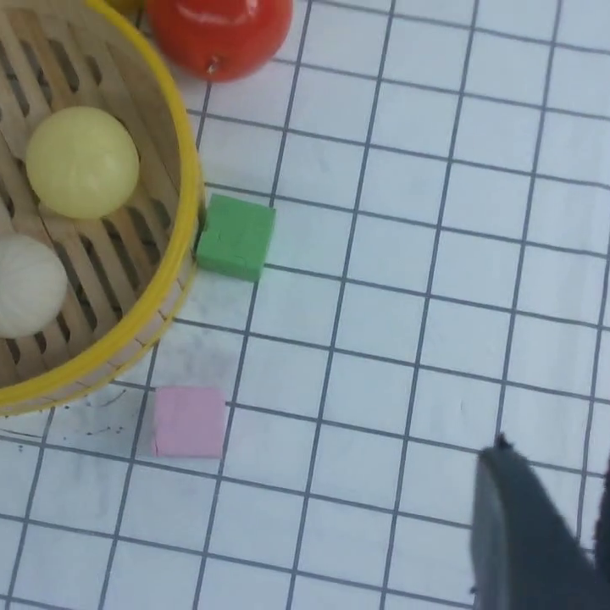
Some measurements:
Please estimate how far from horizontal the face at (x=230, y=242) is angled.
1 deg.
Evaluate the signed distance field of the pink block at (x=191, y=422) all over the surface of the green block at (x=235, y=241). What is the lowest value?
6.1 centimeters.
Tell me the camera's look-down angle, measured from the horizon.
79 deg.
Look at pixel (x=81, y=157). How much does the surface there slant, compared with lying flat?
16 deg.
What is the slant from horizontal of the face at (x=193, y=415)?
3 deg.
